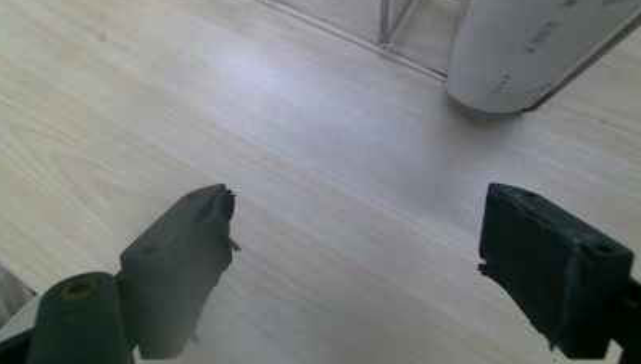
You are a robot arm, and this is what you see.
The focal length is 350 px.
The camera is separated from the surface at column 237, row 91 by 20.3 cm.
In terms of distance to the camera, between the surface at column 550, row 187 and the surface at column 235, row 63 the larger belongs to the surface at column 235, row 63.
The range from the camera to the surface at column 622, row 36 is 10.7 cm.
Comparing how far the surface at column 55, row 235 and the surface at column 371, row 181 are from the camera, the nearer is the surface at column 371, row 181.
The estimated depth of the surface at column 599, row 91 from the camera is 16.6 cm.
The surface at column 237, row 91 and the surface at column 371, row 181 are 9.3 cm apart.
